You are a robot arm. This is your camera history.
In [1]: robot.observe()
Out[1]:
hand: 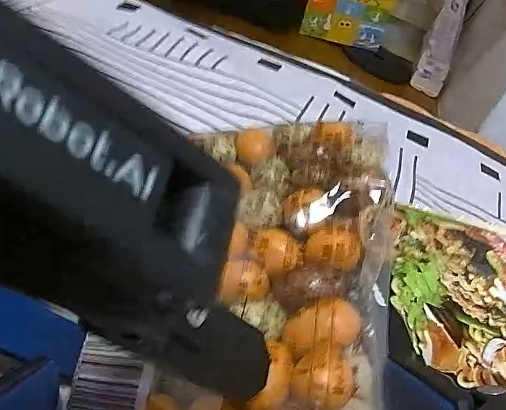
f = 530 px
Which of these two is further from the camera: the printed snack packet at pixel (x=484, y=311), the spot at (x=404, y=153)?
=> the spot at (x=404, y=153)
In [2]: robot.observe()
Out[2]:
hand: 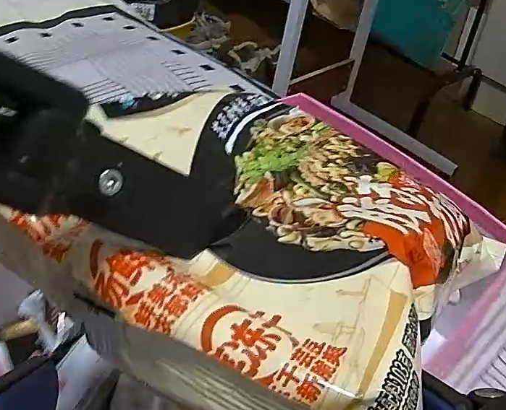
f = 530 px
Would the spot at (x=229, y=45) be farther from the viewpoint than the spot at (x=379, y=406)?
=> yes
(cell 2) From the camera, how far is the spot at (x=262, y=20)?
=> approx. 182.9 centimetres
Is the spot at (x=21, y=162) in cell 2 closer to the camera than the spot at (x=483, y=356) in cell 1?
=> yes
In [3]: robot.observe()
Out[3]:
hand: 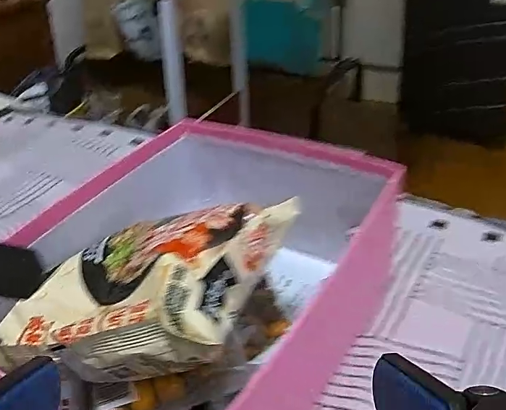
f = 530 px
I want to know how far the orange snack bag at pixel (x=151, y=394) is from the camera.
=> approx. 26.0 centimetres
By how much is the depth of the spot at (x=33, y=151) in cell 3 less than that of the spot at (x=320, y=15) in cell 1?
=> 86.3 centimetres
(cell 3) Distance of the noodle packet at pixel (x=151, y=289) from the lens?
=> approx. 24.9 centimetres
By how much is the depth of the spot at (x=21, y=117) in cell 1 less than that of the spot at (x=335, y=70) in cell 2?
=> 124.3 centimetres
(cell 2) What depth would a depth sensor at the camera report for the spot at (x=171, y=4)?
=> approx. 121.1 centimetres
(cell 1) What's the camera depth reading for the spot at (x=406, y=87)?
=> approx. 156.7 centimetres
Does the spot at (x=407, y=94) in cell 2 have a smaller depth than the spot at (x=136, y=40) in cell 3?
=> yes
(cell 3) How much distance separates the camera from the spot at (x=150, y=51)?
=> approx. 178.2 centimetres
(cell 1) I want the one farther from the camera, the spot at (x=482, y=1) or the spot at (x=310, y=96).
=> the spot at (x=482, y=1)
